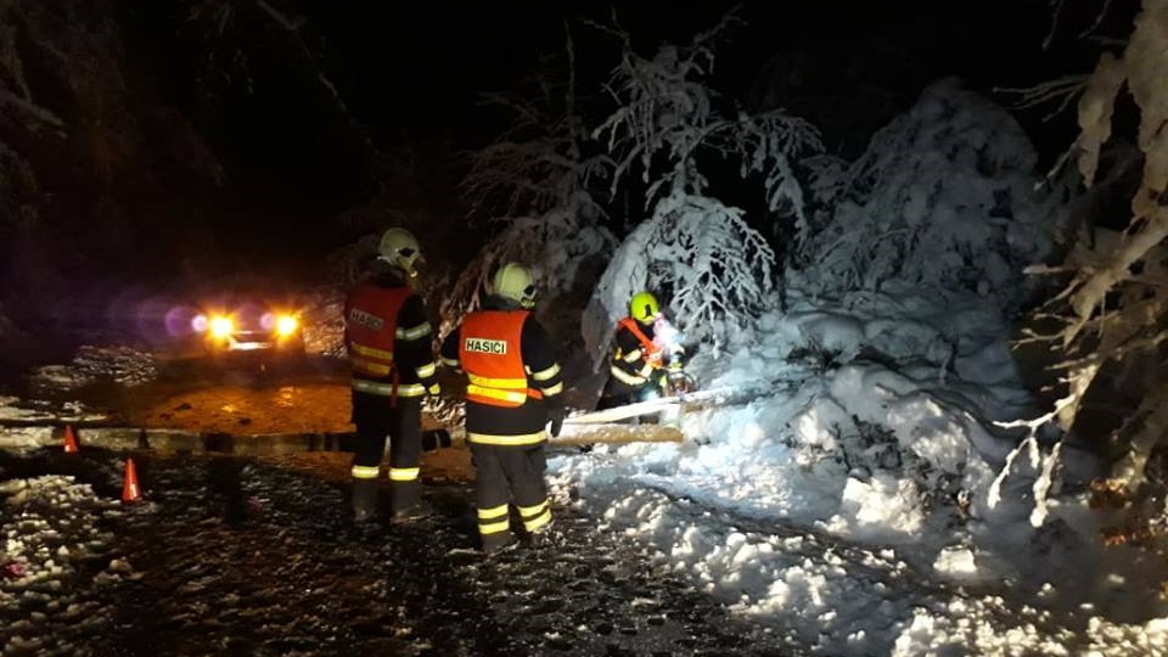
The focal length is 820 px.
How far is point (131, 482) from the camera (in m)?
6.285
